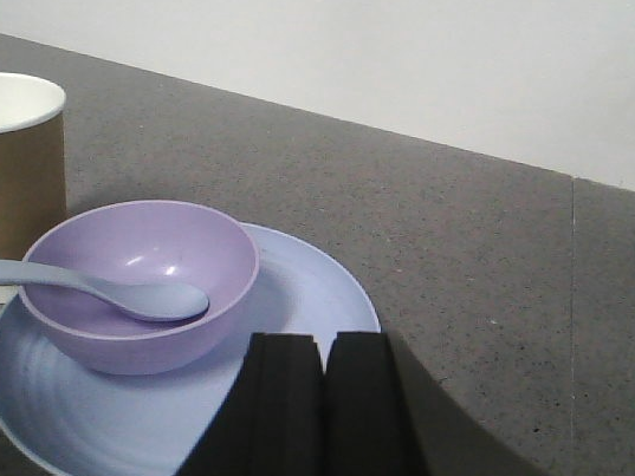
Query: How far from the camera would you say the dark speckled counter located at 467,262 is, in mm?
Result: 483mm
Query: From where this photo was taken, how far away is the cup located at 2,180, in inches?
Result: 13.3in
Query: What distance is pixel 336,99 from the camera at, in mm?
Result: 706mm
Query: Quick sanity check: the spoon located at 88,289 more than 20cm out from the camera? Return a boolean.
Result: True
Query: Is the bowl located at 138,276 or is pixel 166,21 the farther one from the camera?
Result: Pixel 166,21
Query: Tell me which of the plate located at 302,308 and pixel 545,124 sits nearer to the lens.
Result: The plate located at 302,308
